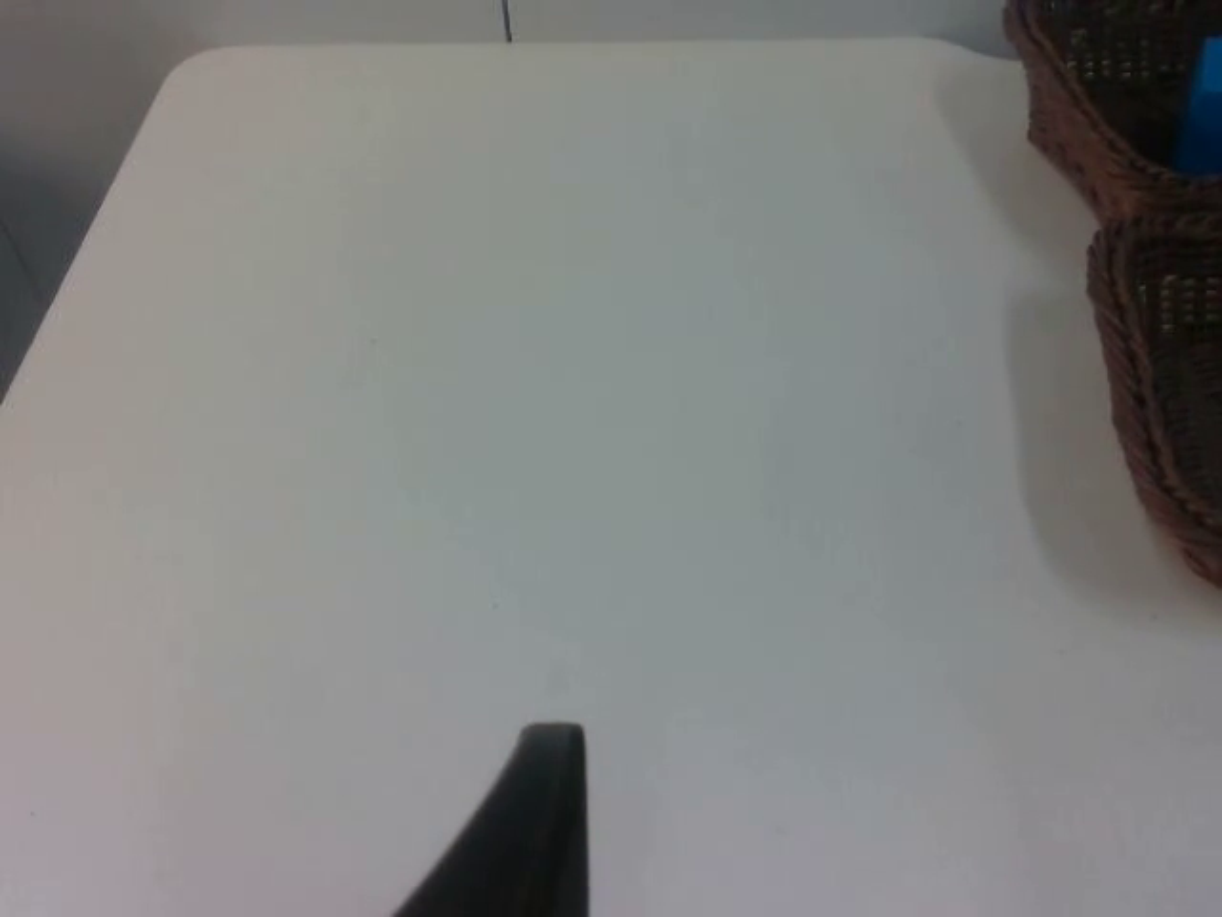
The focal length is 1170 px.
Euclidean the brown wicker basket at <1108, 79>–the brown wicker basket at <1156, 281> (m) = 0.19
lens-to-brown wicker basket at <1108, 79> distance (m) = 0.66
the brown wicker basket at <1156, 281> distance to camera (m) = 0.53
